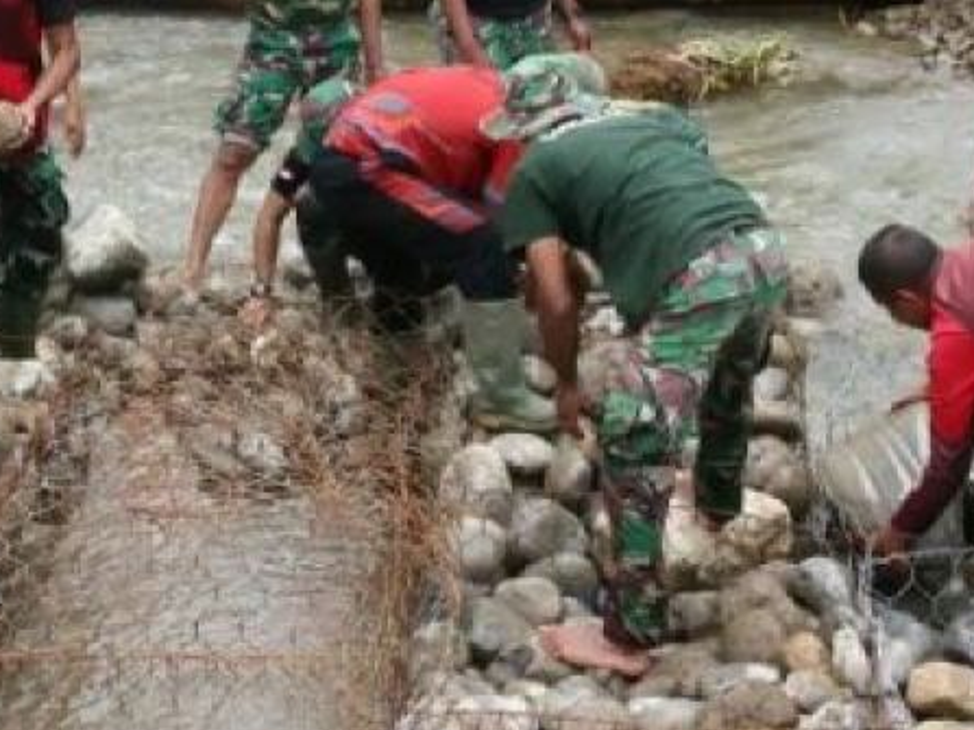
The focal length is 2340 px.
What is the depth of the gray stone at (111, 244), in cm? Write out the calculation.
Edges: (106, 204), (106, 294)
Actual size ≈ 27.3 cm
Apparent size = 294 − 204 = 90 px
Depth = focal length × actual size / apparent size = 2340 × 27.3 / 90 = 709.8 cm
